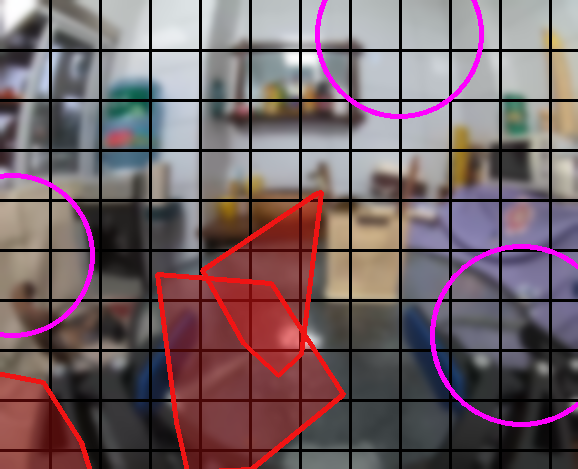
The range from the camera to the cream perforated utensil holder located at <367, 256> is 403 mm.
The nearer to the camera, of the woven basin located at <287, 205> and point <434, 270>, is point <434, 270>.
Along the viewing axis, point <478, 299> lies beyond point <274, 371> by 123 mm.
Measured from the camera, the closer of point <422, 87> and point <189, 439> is point <189, 439>.
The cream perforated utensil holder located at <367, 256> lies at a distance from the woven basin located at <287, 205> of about 659 mm.
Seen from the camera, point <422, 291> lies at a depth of 449 mm.
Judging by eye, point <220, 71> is 1124 mm from the camera.
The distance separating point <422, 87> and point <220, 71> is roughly 1209 mm.
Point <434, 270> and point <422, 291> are 148 mm apart.
